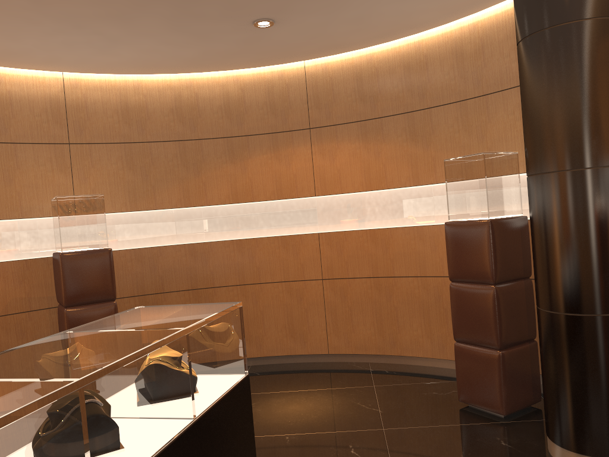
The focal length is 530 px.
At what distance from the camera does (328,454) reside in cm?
361

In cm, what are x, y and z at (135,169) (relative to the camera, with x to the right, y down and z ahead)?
(-184, -64, 574)

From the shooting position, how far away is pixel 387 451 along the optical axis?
357 centimetres

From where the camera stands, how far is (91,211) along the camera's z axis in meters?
4.80

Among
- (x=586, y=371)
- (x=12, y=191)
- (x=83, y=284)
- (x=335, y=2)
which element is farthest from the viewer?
(x=12, y=191)

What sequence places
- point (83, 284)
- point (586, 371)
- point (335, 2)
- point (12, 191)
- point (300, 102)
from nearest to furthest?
point (586, 371)
point (335, 2)
point (83, 284)
point (12, 191)
point (300, 102)

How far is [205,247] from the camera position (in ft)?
19.4

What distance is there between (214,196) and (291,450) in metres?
3.06

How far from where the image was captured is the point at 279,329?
5.93m

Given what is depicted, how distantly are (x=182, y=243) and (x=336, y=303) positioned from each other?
1.83 meters

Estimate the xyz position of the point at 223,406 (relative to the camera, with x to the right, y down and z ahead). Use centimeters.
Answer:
(-36, 80, 238)

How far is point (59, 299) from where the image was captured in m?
4.77

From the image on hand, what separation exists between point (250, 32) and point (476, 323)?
10.3 feet

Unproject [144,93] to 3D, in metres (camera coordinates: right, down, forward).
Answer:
(-1.75, -1.47, 5.77)

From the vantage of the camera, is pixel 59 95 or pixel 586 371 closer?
pixel 586 371

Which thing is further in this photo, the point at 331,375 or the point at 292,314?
the point at 292,314

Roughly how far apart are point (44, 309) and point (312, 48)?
3757 mm

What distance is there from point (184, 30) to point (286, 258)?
2.59 m

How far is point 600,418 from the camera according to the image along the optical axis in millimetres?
3029

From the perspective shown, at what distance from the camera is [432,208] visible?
5.24 metres

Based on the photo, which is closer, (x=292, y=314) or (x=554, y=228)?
(x=554, y=228)

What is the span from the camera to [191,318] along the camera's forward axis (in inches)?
92.3

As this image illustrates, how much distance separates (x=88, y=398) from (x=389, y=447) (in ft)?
8.69
